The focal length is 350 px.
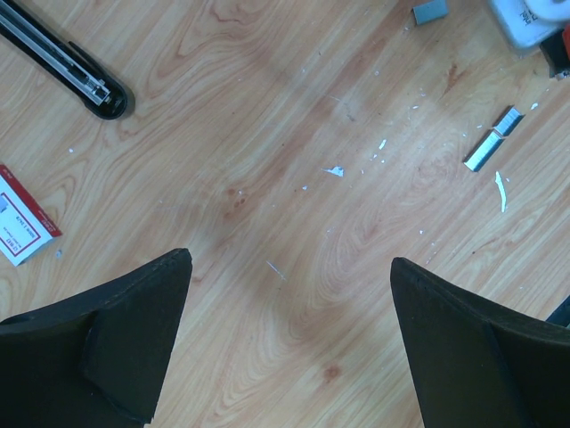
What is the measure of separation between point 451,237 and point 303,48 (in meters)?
0.192

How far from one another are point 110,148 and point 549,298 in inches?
15.18

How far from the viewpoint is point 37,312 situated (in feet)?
0.266

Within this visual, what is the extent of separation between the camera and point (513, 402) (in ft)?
0.217

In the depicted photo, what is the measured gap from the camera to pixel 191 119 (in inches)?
10.55

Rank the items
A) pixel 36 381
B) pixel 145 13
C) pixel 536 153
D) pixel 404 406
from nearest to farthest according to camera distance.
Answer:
1. pixel 36 381
2. pixel 145 13
3. pixel 536 153
4. pixel 404 406

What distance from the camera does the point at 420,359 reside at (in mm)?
113

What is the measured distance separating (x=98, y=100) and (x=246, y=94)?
104 mm

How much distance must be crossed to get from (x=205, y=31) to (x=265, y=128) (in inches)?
3.33

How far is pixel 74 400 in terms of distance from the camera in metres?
0.073

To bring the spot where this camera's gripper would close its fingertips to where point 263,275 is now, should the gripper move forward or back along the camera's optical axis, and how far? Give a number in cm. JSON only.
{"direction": "forward", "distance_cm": 13.8}

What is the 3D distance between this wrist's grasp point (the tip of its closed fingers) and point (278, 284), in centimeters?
14.5

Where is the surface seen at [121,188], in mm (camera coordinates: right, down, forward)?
(-133, -23, 273)

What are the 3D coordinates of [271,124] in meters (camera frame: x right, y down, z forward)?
(-0.015, -0.072, 0.271)

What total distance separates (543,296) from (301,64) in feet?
0.927

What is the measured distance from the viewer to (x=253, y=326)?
0.962 ft

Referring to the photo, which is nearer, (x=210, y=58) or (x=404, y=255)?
(x=210, y=58)

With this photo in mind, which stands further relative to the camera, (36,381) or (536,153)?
(536,153)

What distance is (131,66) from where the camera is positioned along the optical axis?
0.261 metres

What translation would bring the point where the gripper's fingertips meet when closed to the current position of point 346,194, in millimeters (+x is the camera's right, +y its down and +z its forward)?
(45, -36, 131)

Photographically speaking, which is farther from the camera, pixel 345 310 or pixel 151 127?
pixel 345 310

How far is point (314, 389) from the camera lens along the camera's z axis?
303mm

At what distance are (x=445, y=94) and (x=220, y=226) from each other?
20.7 cm

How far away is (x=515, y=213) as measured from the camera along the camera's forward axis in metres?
0.287

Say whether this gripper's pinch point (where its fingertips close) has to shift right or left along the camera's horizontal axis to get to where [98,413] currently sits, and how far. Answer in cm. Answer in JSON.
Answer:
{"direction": "left", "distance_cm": 4.5}

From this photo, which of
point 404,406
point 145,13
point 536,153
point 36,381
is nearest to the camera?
point 36,381

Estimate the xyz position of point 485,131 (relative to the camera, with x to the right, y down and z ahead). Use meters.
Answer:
(0.157, -0.069, 0.277)
